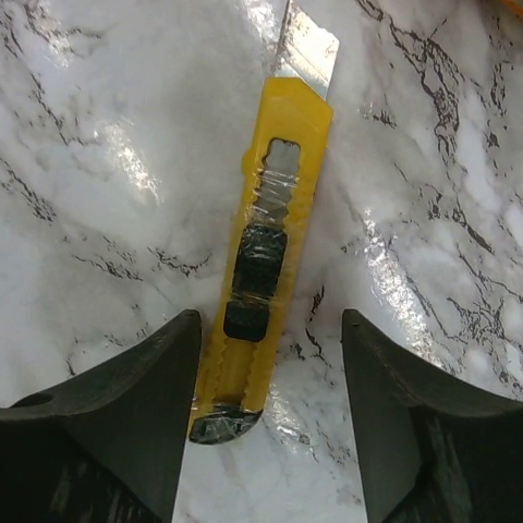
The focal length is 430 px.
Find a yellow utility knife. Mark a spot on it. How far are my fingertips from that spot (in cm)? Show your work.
Where the fingertips would meet: pixel (269, 320), depth ≈ 14.9 cm
Yellow utility knife: pixel (280, 166), depth ≈ 13.4 cm
Ahead = object depth - fingertip depth = 13.4 - 14.9 = -1.5 cm
Right of the fingertips ≈ 0.4 cm
Down from the fingertips ≈ -5.0 cm
Total distance = sqrt(ahead^2 + right^2 + down^2) = sqrt((-1.5)^2 + 0.4^2 + (-5.0)^2) = 5.2 cm
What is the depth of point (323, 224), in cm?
14.6
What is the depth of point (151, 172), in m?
0.142
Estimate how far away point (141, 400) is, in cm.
8.8
